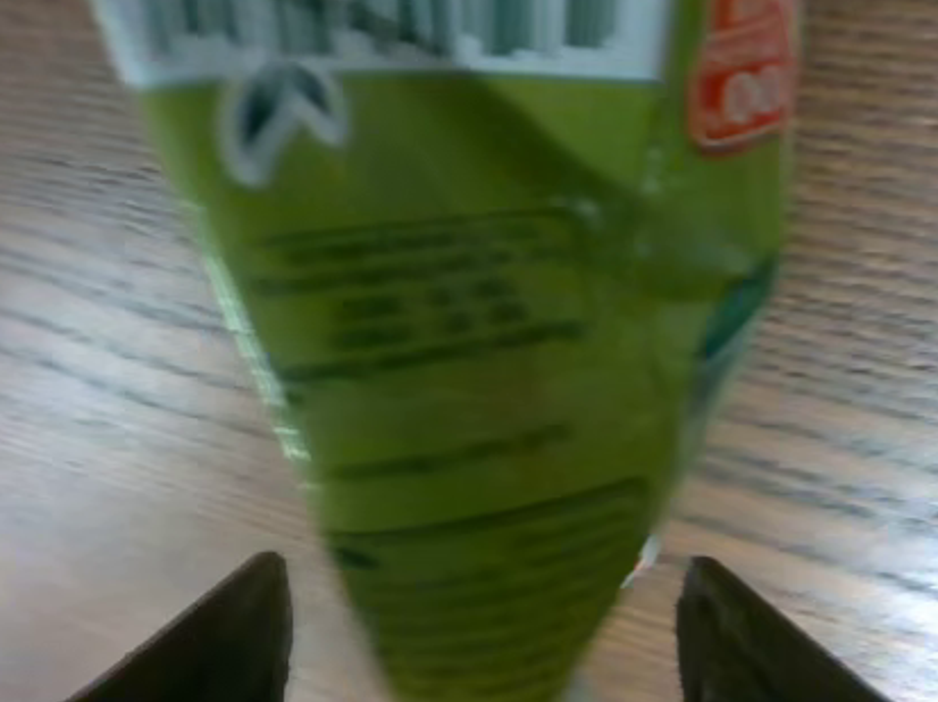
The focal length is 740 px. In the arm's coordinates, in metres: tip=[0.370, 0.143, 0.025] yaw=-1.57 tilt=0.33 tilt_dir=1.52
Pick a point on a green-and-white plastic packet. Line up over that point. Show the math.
Green-and-white plastic packet: pixel (466, 98)
Where the gripper would land: (547, 452)
Gap right in the image ≈ -0.007 m
Gap up in the image ≈ 0.060 m
Image right, in the arm's axes = (cos(yaw), sin(yaw)) = (cos(-1.57), sin(-1.57)) = (0.001, -1.000)
Image up, in the arm's axes = (-sin(yaw), cos(yaw)) = (1.000, 0.001)
Move = gap right × image right + gap up × image up = -0.007 × (0.001, -1.000) + 0.060 × (1.000, 0.001) = (0.060, 0.007) m
New position = tip + move = (0.370, 0.143) + (0.060, 0.007) = (0.430, 0.150) m
Length of the move = √(0.060² + 0.007²) = 0.060 m
Lined up already (within 0.02 m)? 0.060 ≥ 0.02, so no
